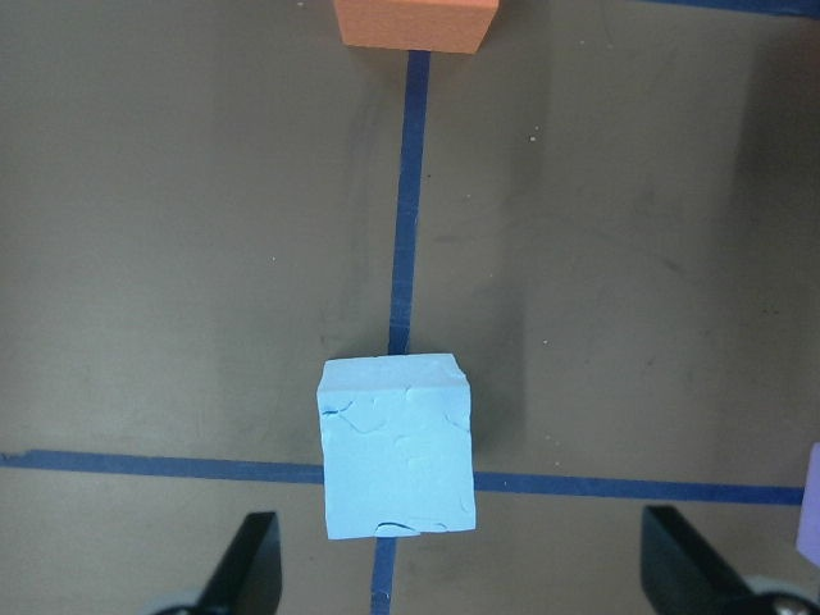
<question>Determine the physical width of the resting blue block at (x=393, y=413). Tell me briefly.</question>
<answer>Measured across, the resting blue block at (x=393, y=413) comes to 5.8 cm.</answer>
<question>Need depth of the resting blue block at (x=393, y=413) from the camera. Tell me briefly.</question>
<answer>The range from the camera to the resting blue block at (x=393, y=413) is 23.1 cm.</answer>
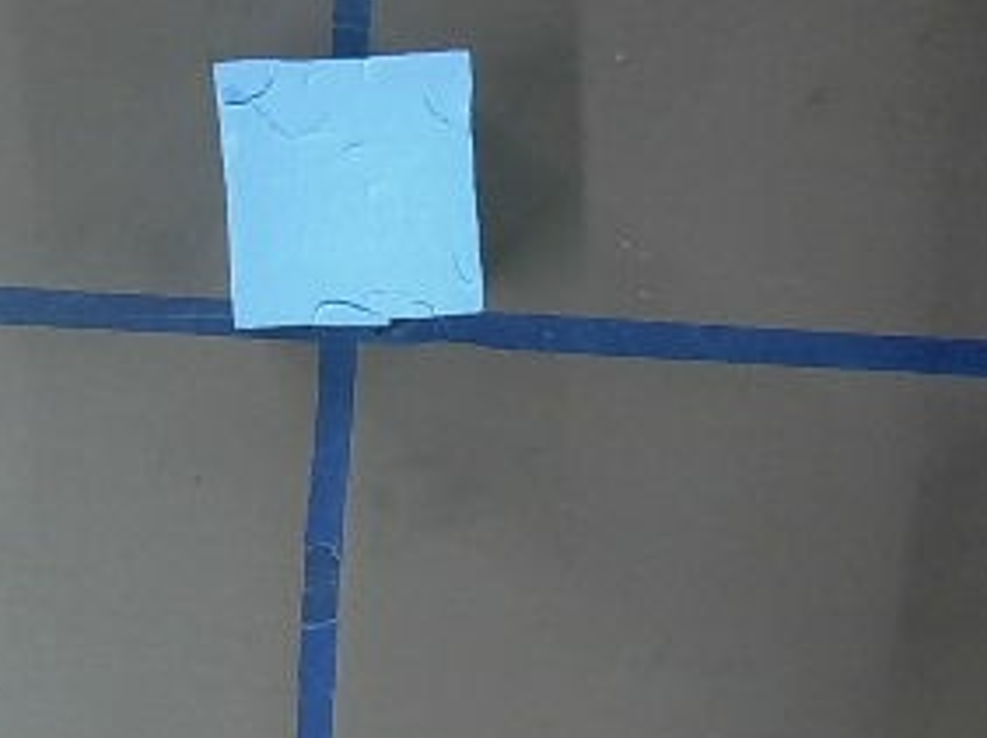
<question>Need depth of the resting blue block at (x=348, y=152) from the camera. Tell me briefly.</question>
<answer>The range from the camera to the resting blue block at (x=348, y=152) is 37.7 cm.</answer>
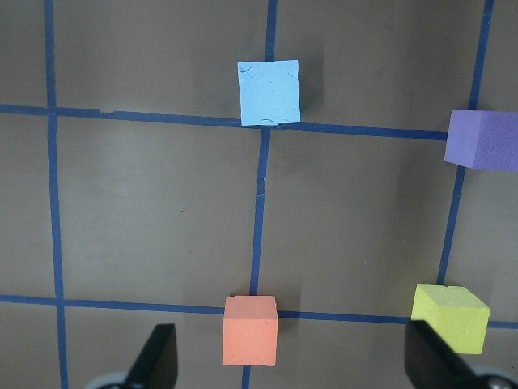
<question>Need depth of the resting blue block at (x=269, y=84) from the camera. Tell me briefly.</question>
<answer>The range from the camera to the resting blue block at (x=269, y=84) is 36.9 cm.</answer>
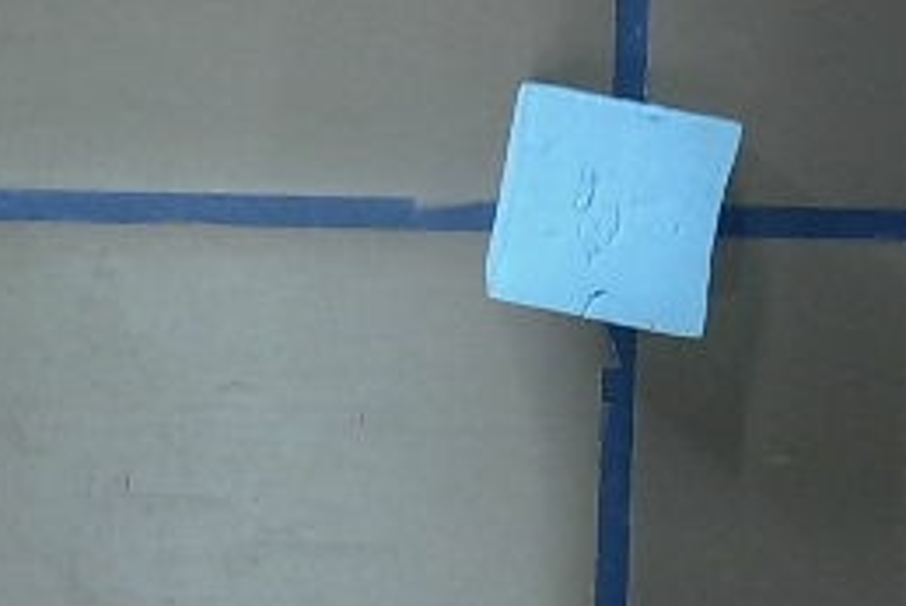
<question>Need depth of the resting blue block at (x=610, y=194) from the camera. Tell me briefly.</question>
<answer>The range from the camera to the resting blue block at (x=610, y=194) is 44.0 cm.</answer>
